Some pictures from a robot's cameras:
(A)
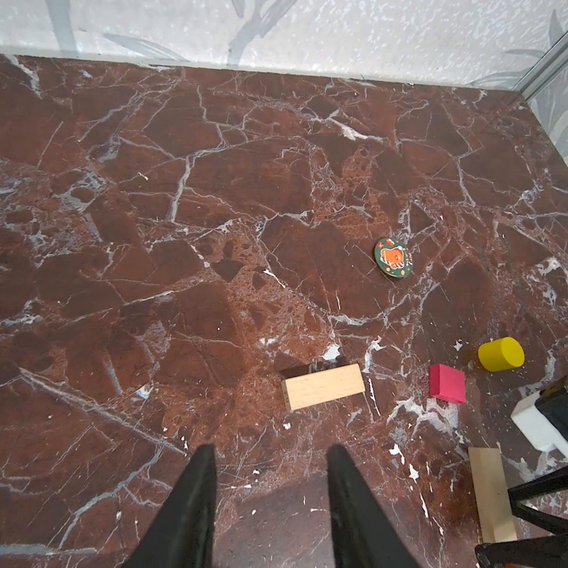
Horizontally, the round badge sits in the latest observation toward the right.
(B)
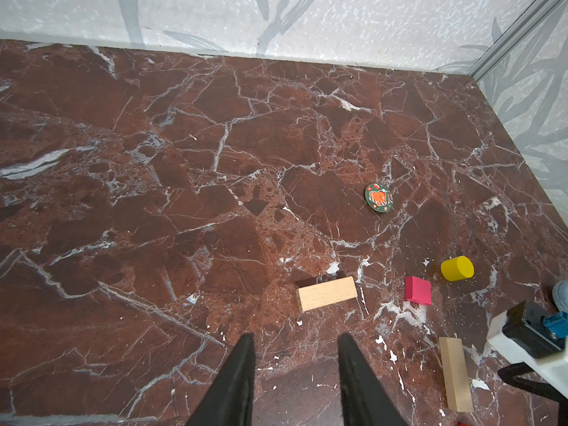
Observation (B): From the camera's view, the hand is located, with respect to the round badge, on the left.
